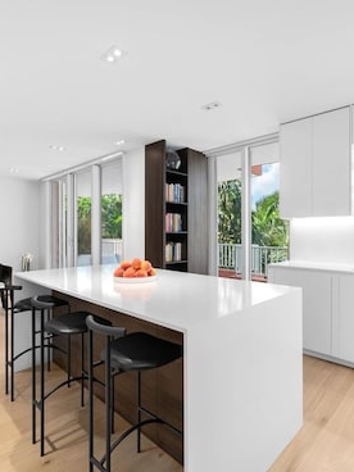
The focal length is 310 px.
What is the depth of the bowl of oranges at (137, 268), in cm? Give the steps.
Endpoints: (113, 275), (156, 270)
Actual span ≈ 31.2 cm
Span in the image = √((156 − 113)² + (275 − 270)²) = 43 px
Distance = focal length × actual span / span in the image = 310 × 31.2 / 43 = 224.9 cm
